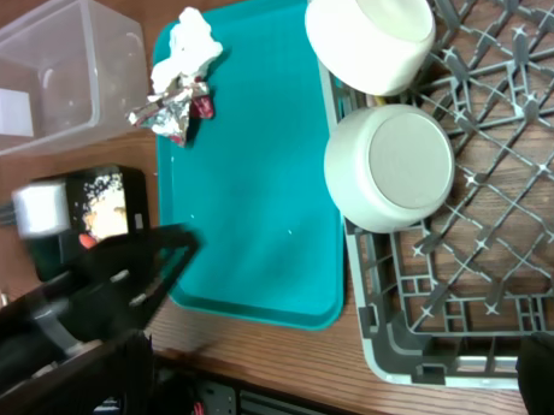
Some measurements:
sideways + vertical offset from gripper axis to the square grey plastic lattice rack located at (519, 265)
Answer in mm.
175 to the right, 132 down

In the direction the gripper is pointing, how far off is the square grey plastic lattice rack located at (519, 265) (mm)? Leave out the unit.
245

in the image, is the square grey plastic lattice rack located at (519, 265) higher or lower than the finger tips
higher

